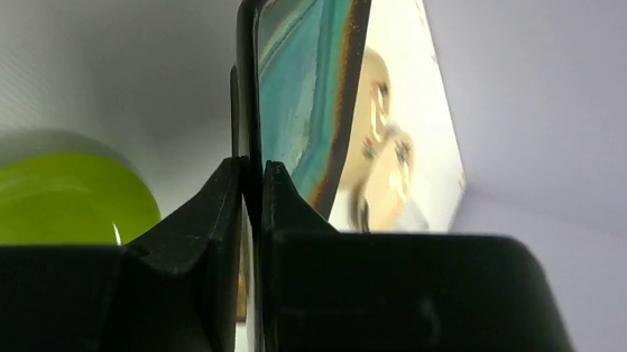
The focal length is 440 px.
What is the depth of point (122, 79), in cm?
25.6
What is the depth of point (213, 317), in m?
0.073
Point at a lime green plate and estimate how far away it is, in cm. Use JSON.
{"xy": [72, 198], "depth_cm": 23.8}
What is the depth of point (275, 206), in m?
0.099
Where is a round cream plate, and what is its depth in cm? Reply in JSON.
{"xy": [371, 112], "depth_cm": 51.0}
